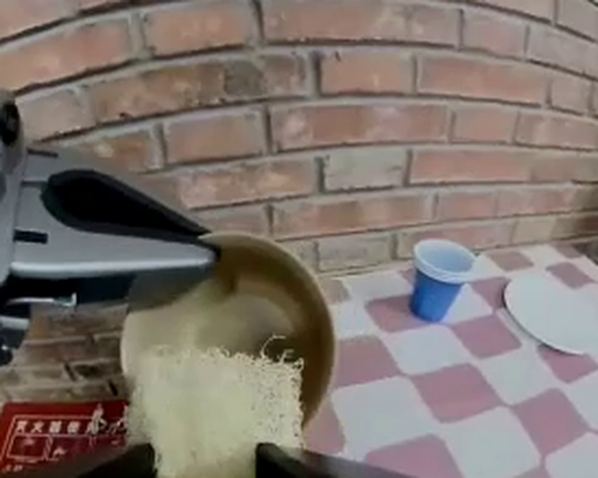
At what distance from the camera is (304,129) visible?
39.4 centimetres

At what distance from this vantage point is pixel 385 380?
0.350 metres

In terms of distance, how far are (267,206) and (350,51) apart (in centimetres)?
20.8

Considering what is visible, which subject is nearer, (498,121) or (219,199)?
(219,199)

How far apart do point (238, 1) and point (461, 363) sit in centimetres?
46.3

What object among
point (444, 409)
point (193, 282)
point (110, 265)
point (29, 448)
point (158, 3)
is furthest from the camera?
point (29, 448)

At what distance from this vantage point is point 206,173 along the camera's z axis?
1.256 feet

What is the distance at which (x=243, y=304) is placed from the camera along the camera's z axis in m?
0.182

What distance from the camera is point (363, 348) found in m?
0.389

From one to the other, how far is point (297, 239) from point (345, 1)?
29.4cm

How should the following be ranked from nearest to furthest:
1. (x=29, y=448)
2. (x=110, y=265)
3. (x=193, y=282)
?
(x=110, y=265) → (x=193, y=282) → (x=29, y=448)

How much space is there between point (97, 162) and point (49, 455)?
56.9 cm

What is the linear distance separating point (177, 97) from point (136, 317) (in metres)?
0.271

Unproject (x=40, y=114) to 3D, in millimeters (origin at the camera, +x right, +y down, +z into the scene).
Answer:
(-275, -151, 287)

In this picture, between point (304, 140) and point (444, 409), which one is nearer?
point (444, 409)

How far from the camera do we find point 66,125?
304mm

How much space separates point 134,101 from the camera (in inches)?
12.57

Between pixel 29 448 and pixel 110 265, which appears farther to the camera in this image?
pixel 29 448

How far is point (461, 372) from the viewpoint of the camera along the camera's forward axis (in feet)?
1.193

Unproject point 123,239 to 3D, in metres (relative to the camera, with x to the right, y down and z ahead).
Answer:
(-0.074, -0.001, 0.128)

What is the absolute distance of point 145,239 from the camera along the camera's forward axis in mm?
137

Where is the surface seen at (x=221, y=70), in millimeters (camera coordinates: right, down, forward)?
(-75, -182, 335)

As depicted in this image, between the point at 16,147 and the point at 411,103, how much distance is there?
1.382 feet
